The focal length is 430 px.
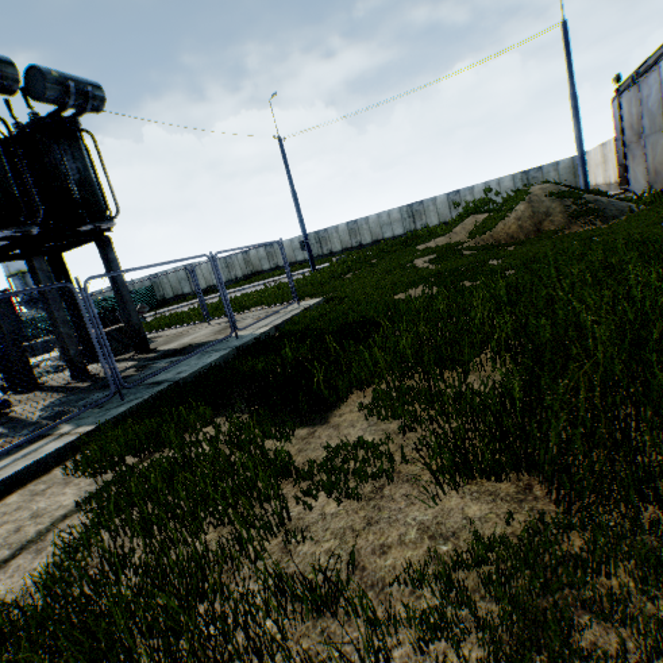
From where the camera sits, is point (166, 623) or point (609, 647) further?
point (166, 623)

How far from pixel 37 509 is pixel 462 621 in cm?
441

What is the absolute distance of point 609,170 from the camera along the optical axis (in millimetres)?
31244

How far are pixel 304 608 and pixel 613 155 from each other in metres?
35.4

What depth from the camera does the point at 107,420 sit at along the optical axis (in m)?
6.03

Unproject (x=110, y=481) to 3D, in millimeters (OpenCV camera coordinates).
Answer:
(-2338, 1584, 4408)

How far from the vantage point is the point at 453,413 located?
13.1ft

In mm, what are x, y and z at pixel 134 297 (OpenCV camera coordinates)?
(-19936, -3322, 42752)

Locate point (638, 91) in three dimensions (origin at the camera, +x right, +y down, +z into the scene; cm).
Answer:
(1586, -1244, 2352)

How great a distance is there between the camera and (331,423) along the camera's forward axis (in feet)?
15.2

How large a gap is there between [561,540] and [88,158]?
43.4 ft

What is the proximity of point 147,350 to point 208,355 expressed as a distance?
4.04 meters

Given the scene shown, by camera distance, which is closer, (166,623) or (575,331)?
(166,623)

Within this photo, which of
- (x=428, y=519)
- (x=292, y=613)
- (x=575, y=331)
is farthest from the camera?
(x=575, y=331)

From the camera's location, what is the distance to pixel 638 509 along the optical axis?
92.8 inches

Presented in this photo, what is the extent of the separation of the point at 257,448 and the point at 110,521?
142 cm

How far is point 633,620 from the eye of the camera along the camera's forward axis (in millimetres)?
1757

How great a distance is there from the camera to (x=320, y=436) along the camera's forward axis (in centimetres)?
438

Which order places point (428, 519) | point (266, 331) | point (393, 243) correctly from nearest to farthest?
point (428, 519) < point (266, 331) < point (393, 243)

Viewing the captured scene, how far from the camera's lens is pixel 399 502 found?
9.89 ft

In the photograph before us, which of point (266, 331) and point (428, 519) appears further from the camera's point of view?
point (266, 331)

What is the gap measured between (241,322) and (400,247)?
9188 mm

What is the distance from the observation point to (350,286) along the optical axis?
47.6ft
